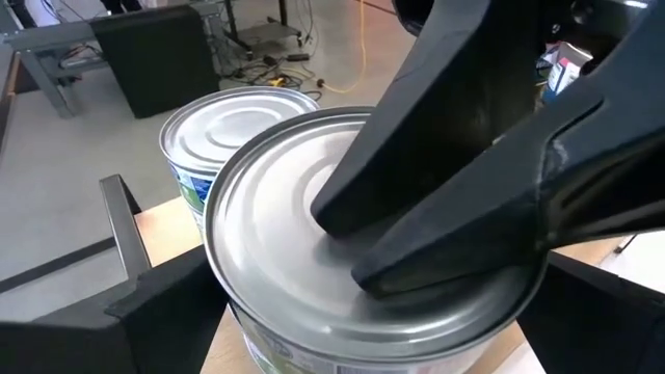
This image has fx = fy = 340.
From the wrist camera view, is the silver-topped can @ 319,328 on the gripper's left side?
yes
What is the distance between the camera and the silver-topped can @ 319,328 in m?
0.070 m
